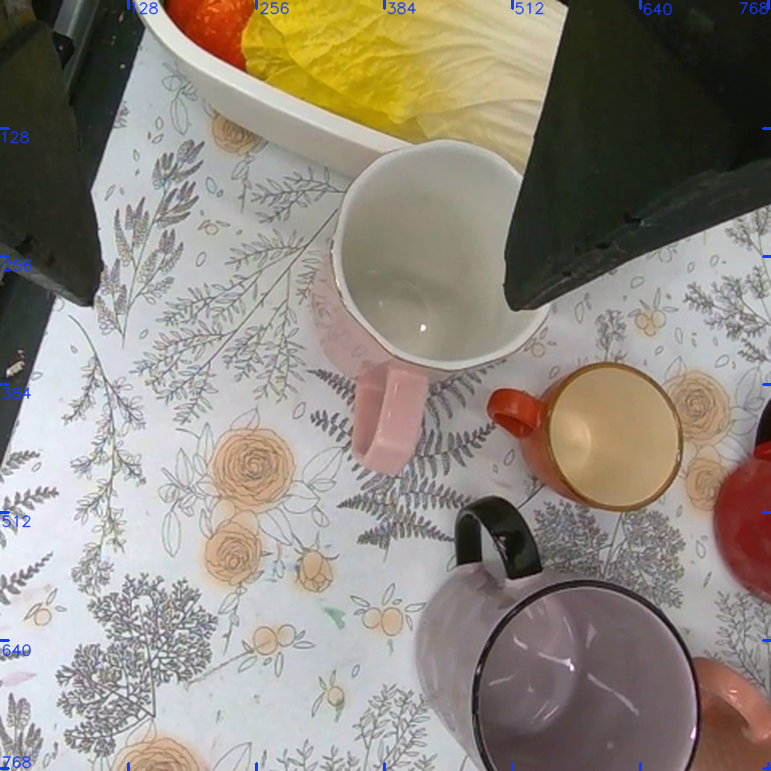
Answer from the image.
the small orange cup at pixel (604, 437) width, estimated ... 7 cm.
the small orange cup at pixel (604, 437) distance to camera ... 30 cm.
